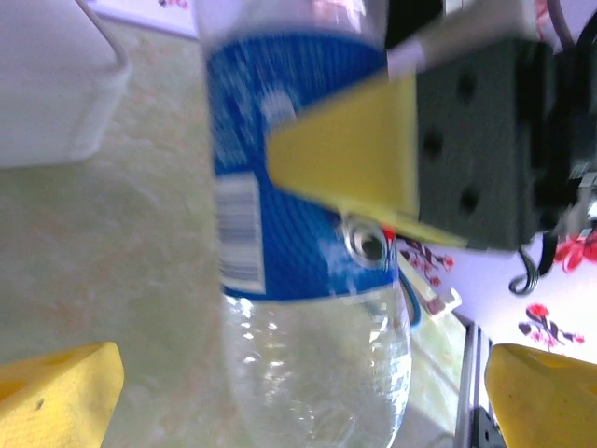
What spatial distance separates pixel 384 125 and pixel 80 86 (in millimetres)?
255

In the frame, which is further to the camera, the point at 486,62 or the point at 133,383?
the point at 133,383

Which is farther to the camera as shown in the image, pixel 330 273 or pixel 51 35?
pixel 51 35

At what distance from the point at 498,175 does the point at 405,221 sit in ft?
0.09

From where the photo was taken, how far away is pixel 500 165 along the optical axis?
92mm

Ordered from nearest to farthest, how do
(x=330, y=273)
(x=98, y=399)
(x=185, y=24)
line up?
(x=98, y=399) < (x=330, y=273) < (x=185, y=24)

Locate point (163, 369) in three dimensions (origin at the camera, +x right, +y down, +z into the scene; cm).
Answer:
(-9.6, 10.4, 26.0)

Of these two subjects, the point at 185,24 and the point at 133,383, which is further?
the point at 185,24

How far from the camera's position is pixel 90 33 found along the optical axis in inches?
11.48

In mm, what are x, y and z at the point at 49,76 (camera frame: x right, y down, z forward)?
(-164, -98, 240)

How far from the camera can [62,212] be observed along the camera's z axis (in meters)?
0.28

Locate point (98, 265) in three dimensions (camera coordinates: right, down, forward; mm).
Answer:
(-152, 32, 276)

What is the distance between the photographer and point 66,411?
2.86 inches

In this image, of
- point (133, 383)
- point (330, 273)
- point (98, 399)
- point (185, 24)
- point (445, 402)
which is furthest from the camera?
point (185, 24)

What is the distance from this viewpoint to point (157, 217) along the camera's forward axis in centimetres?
34.5

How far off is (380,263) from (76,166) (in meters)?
0.31

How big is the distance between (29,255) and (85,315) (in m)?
0.06

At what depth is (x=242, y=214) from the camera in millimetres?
106

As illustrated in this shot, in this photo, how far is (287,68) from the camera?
0.329 feet

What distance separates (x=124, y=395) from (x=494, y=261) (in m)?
0.62

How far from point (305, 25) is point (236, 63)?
0.072 ft

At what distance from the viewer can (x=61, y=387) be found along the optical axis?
0.231 ft

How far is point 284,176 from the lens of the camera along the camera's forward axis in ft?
0.32
